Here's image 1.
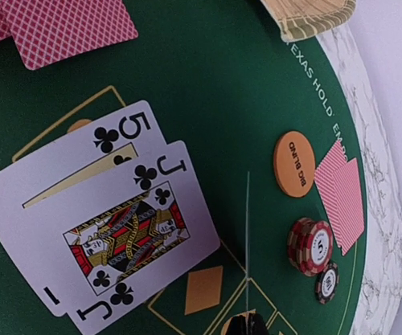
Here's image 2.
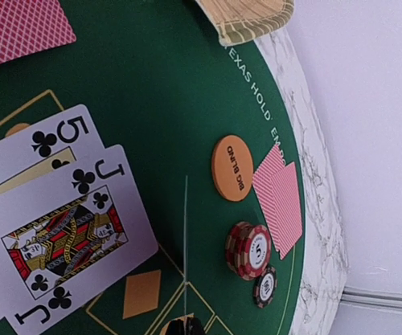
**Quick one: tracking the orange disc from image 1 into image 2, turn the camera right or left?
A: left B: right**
A

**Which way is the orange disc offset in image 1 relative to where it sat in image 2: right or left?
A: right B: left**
A

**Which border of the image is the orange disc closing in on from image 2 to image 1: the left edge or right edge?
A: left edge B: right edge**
B

